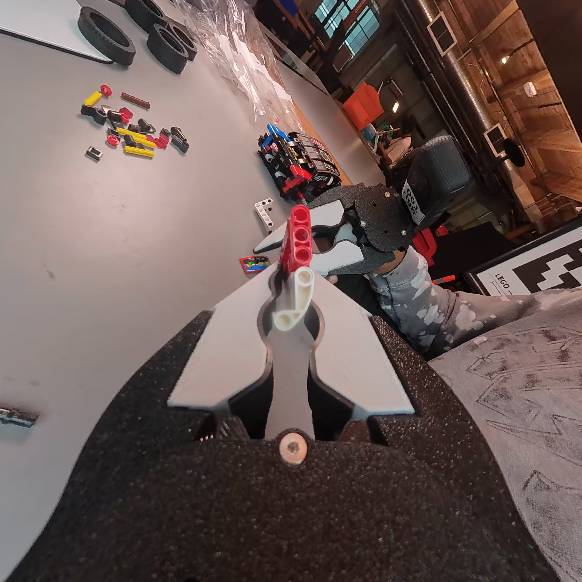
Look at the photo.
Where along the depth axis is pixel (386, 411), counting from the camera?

Around 63 mm.

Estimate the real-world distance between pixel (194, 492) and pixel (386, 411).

That's roughly 47 mm.

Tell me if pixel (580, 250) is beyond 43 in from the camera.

No.

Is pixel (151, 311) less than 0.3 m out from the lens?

Yes.

